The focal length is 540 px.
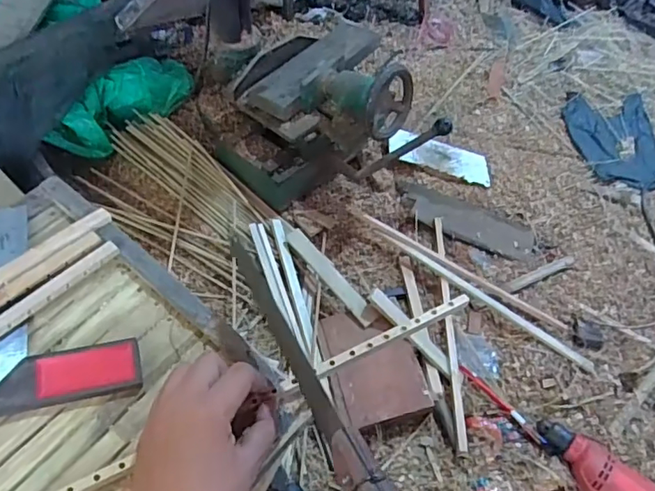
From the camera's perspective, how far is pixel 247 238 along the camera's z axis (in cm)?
90.4

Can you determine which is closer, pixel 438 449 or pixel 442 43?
pixel 438 449

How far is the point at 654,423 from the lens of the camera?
2.739 ft

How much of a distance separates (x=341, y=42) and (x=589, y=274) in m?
0.62

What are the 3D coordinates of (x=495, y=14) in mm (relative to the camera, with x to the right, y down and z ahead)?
(480, -659, 1537)

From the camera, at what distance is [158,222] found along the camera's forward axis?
921 mm

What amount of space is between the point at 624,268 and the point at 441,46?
72.2 cm

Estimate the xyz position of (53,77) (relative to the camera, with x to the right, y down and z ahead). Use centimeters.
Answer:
(-46.5, -28.4, 91.5)

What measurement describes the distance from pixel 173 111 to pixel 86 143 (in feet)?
0.55

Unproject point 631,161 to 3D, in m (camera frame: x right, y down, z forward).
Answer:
(0.665, -0.184, 1.179)

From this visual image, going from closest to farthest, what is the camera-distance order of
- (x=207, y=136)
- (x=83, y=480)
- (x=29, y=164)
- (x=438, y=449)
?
(x=83, y=480), (x=438, y=449), (x=29, y=164), (x=207, y=136)

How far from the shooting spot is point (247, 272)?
0.89 metres

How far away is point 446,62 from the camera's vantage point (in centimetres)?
135.0

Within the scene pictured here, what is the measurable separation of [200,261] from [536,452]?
59.3 centimetres

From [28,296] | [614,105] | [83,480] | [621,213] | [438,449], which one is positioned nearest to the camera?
[83,480]

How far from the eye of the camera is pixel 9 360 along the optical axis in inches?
17.15

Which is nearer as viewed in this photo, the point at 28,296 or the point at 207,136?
the point at 28,296

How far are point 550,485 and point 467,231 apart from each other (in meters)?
0.45

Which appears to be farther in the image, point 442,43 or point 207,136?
point 442,43

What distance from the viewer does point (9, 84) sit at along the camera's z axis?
35.13 inches

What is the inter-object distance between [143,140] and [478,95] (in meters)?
0.77

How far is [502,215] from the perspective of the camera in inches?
41.70

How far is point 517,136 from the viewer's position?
1.22m
